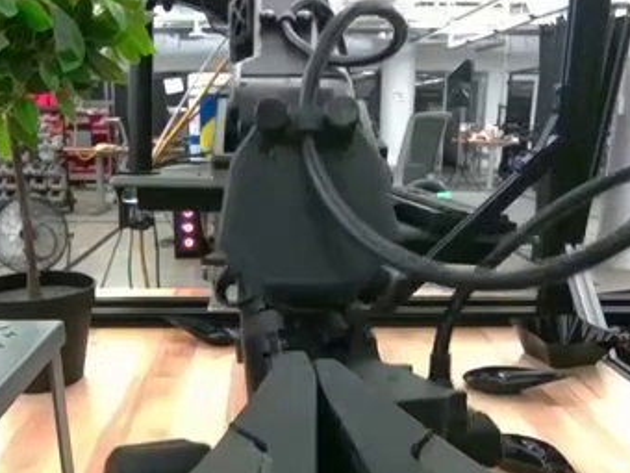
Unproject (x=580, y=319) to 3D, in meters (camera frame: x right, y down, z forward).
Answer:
(0.307, 0.098, 0.718)

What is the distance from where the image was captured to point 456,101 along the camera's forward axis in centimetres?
425.4

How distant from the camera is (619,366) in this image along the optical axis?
67.1 centimetres

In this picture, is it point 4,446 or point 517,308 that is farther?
point 517,308

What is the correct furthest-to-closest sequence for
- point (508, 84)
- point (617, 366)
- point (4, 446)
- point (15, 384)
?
1. point (508, 84)
2. point (617, 366)
3. point (4, 446)
4. point (15, 384)

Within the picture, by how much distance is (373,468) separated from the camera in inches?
2.64

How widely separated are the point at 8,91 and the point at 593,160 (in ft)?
2.217

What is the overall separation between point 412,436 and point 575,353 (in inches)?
26.13

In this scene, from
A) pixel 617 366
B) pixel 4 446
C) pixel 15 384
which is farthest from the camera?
pixel 617 366

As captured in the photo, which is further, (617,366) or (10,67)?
(617,366)

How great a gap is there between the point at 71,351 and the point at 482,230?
0.548 metres

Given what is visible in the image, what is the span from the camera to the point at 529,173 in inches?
31.68

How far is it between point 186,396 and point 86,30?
0.355 meters

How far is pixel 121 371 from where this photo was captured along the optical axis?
63.5cm

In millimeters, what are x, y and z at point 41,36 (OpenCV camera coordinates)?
(-224, -164, 483)

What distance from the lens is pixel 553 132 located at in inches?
31.05

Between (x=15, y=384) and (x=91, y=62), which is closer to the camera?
(x=15, y=384)

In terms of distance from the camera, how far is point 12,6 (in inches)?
17.49

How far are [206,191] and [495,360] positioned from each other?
0.638 meters

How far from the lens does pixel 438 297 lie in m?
0.846

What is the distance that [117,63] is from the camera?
57.1 centimetres

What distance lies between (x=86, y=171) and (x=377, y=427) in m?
4.412

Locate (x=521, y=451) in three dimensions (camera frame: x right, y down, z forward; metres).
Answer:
(0.163, 0.170, 0.477)
